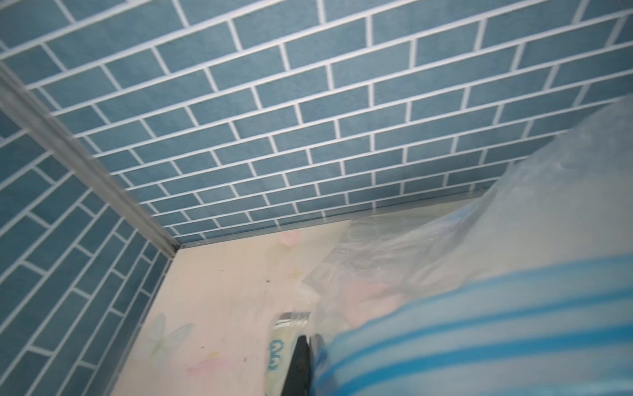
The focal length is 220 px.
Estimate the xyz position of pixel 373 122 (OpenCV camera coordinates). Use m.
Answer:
(0.110, -0.142, 0.380)

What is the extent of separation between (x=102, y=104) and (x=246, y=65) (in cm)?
22.6

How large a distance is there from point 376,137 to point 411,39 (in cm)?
13.8

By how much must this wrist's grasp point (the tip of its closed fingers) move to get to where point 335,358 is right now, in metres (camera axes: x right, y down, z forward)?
(0.013, 0.021, 0.020)

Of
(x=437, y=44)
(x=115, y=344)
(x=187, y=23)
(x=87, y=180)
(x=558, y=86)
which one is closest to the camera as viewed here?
(x=187, y=23)

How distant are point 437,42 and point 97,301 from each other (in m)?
0.736

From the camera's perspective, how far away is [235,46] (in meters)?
0.296

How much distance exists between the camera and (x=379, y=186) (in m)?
0.479

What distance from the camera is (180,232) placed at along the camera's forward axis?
525 millimetres

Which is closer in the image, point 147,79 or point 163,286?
point 147,79

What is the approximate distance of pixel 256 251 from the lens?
1.674ft

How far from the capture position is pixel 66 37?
0.906 ft

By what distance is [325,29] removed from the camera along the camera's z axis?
290 mm

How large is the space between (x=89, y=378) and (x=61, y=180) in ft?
1.135

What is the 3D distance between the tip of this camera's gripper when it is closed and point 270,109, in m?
0.334

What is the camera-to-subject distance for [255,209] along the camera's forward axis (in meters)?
0.495

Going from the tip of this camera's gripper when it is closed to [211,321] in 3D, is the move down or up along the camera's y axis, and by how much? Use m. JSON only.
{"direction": "down", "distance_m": 0.143}

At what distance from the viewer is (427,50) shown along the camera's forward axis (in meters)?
0.314

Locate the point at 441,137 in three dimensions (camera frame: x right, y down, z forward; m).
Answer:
(0.243, -0.128, 0.407)

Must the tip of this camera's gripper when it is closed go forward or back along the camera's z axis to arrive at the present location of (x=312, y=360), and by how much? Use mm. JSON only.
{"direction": "back", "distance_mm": 19}

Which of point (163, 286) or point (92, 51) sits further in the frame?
point (163, 286)

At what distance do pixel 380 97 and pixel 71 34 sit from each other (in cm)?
41.5

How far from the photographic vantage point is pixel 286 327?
36.0cm

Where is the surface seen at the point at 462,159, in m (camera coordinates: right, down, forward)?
(0.306, -0.098, 0.442)

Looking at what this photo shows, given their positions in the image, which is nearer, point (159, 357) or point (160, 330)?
point (159, 357)

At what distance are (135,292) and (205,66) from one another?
19.54 inches

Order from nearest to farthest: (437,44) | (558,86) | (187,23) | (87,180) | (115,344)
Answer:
1. (187,23)
2. (437,44)
3. (558,86)
4. (87,180)
5. (115,344)
